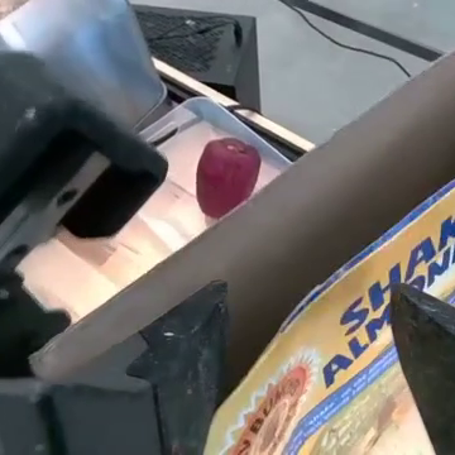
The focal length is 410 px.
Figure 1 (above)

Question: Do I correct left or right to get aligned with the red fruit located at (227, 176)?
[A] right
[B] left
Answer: B

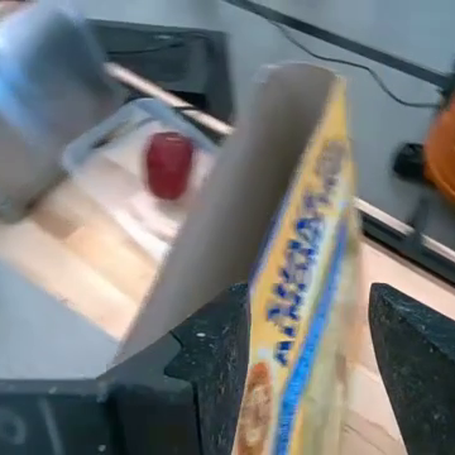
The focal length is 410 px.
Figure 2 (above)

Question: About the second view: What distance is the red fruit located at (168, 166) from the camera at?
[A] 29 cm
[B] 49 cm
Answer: B

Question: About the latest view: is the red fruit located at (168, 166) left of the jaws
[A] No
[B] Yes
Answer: B

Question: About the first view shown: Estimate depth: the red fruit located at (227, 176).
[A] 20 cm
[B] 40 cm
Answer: B

